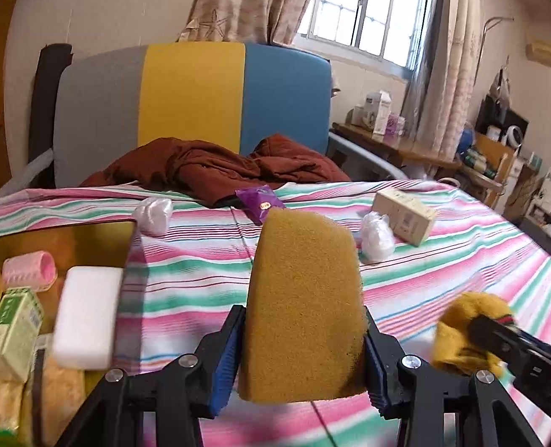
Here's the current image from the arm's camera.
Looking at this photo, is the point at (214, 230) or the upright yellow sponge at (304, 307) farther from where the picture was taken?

point at (214, 230)

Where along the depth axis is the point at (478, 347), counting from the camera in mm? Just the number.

116

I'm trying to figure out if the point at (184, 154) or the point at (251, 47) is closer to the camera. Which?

point at (184, 154)

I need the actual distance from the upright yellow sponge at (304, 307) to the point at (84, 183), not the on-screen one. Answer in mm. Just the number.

743

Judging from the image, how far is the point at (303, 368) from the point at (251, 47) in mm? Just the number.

1059

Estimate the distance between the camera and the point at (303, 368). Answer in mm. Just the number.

78

